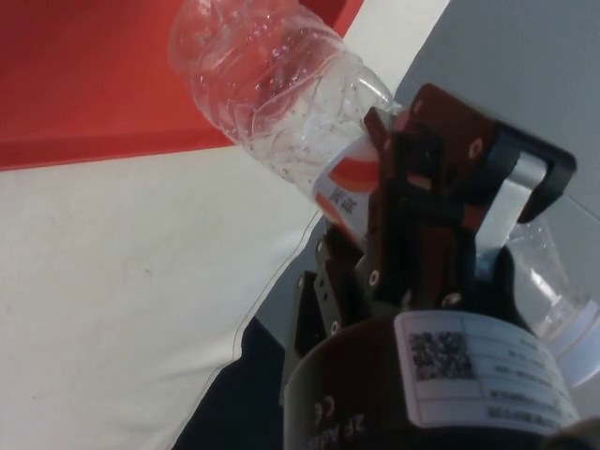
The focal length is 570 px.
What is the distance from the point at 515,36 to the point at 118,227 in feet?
2.848

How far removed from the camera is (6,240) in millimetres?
369

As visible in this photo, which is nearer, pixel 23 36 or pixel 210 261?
pixel 23 36

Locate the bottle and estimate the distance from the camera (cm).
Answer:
(266, 80), 23.4 cm

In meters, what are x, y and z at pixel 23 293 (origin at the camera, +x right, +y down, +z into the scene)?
(-0.202, 0.043, 0.419)

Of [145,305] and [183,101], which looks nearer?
[183,101]

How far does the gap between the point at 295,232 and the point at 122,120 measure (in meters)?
0.383

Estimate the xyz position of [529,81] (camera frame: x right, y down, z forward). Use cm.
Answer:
(41.4, -28.0, 104.6)

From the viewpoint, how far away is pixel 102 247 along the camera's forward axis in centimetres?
45.0

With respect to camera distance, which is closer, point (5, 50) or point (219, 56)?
point (219, 56)

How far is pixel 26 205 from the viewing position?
361 mm

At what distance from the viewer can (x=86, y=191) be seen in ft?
1.286

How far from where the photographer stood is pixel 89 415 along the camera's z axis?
65.2 cm

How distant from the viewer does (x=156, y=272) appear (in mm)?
537

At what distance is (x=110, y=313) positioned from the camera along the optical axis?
52.9cm

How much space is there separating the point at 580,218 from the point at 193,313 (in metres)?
0.802

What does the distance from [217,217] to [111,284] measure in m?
0.116

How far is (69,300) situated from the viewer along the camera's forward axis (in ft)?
1.533
